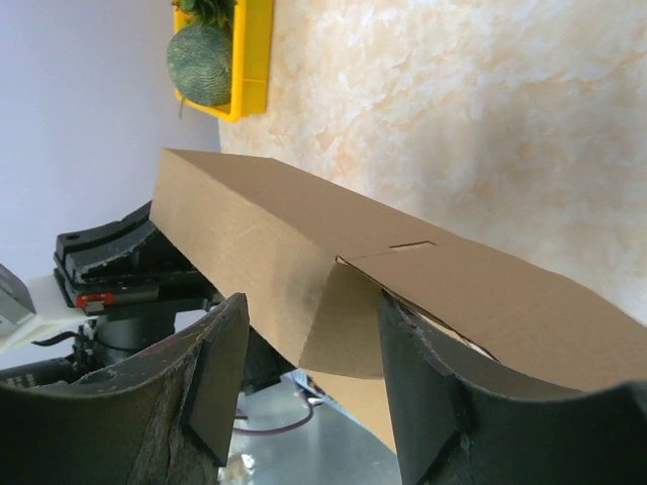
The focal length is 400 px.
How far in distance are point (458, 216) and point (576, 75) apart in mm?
147

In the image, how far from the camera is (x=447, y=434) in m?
0.072

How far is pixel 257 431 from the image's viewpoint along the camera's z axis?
0.814 m

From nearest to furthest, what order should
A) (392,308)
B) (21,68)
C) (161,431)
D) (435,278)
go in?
(161,431) → (392,308) → (435,278) → (21,68)

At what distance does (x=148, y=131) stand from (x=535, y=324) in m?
0.754

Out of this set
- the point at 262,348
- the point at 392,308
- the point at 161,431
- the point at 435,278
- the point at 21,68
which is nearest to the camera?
the point at 161,431

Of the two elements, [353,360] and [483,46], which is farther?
[483,46]

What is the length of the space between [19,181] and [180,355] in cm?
71.6

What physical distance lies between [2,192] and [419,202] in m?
0.637

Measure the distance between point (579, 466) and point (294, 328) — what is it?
0.123 metres

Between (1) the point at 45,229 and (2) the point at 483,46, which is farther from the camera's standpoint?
(1) the point at 45,229

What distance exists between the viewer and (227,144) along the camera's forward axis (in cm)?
74.3

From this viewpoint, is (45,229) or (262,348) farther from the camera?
(45,229)

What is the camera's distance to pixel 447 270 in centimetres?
16.5

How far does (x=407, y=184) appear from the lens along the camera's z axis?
0.424 metres

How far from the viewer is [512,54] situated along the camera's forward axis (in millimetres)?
319

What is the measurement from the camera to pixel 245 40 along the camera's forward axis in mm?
544

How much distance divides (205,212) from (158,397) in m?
0.158

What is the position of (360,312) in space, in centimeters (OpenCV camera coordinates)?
(1.4, 2.6, 15.2)

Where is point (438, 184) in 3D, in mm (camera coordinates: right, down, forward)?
(114, -61, 394)

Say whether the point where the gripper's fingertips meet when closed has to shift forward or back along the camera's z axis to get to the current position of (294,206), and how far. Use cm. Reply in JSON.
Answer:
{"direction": "forward", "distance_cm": 4.3}

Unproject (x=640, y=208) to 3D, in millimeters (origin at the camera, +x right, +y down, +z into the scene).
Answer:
(218, -26, 269)

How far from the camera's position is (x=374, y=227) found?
0.191m

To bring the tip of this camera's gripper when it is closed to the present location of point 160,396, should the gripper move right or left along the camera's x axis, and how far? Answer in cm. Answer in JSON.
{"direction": "left", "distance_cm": 2.3}

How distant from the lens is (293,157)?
0.583 meters

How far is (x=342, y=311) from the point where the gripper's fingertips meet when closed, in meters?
0.012

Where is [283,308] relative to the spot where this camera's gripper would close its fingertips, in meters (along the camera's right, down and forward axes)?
(-0.013, 0.006, 0.014)
